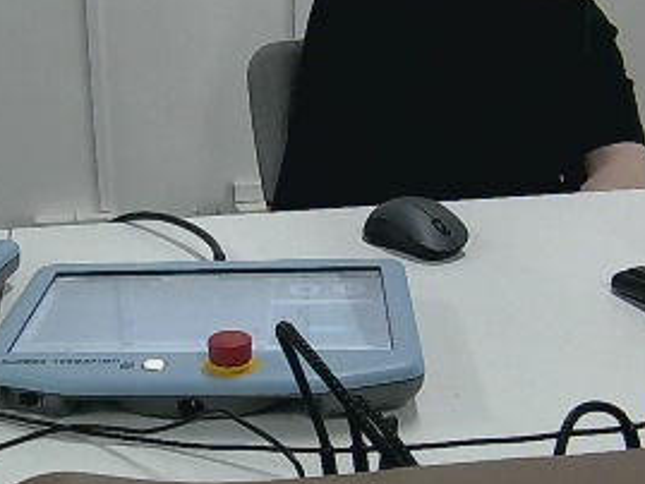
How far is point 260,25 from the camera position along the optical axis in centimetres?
235.9

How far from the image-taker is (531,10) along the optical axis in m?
1.562

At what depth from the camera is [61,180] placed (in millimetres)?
2348

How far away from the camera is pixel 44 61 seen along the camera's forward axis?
88.96 inches

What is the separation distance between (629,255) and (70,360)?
21.04 inches

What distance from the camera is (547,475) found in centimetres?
45.6

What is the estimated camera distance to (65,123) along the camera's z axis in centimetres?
231.1

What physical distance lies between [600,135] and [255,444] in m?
1.012

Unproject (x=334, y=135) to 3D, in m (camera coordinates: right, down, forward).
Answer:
(0.015, -0.146, 1.558)

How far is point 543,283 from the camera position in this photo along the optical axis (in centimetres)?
95.3

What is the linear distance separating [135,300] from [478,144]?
0.805m

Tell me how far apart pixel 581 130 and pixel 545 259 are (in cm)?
58.9

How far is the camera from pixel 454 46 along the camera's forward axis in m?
1.540

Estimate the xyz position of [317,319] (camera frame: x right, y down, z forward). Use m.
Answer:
(-0.004, 0.056, 0.792)

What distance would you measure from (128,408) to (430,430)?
196 mm

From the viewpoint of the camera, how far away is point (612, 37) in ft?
5.346

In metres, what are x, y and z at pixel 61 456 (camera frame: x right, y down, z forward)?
(-0.161, 0.132, 0.665)
